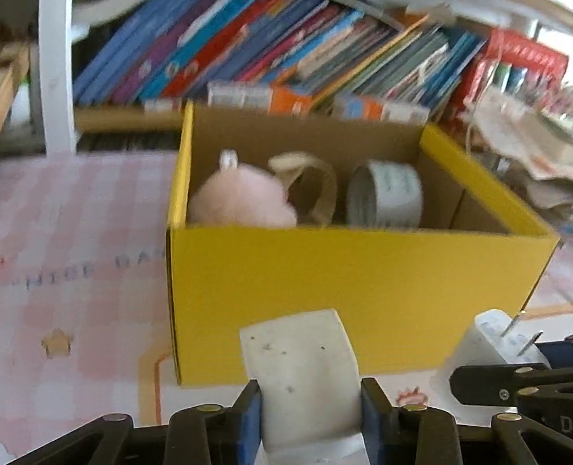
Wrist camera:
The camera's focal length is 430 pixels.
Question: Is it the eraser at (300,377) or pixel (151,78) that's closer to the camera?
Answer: The eraser at (300,377), I think.

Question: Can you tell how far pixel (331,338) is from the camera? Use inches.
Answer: Somewhere near 6 in.

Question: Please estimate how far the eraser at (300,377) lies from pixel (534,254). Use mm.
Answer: ~190 mm

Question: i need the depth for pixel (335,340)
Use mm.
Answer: I'd say 144 mm.

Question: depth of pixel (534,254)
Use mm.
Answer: 242 mm, roughly.

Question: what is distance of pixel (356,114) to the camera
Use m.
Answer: It's about 0.61 m away.

